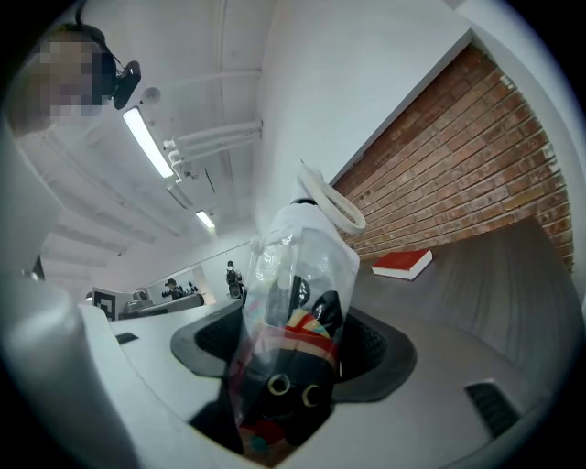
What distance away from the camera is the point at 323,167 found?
3.467ft

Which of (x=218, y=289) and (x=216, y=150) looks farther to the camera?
(x=218, y=289)

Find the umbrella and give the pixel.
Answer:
(303, 294)

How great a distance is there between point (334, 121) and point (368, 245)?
3.295ft

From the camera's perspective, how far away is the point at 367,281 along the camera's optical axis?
2.148ft

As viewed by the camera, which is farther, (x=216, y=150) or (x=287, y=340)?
(x=216, y=150)

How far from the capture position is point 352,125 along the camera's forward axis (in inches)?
26.30

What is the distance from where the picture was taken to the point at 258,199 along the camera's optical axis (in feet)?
11.02

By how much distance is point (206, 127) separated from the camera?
5.629 feet

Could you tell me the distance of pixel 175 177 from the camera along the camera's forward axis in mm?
1816

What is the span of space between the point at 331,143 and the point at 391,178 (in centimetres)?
47.6

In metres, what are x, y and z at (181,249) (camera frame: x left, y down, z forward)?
(3.875, 0.574, 4.204)

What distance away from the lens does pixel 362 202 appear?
1.02m

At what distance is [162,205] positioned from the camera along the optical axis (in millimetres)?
2808

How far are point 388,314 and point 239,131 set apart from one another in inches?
93.74

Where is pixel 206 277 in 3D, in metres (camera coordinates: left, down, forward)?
(2.922, 1.525, 4.304)

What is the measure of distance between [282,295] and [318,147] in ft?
3.98

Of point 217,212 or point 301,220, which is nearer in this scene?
point 301,220
